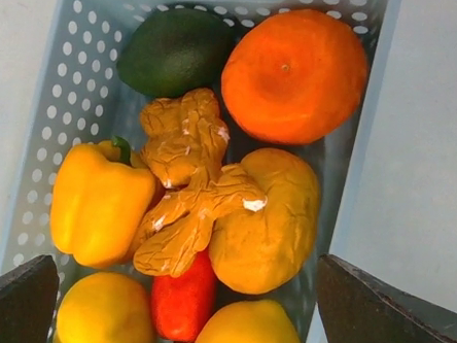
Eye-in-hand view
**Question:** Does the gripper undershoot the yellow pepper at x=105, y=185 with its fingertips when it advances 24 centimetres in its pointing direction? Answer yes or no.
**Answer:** no

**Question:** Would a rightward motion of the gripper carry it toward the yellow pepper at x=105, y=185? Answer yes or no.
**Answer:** no

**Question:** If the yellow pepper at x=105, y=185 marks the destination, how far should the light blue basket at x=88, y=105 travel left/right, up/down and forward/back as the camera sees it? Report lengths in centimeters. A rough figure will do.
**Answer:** right by 2 centimetres, down by 6 centimetres and back by 5 centimetres

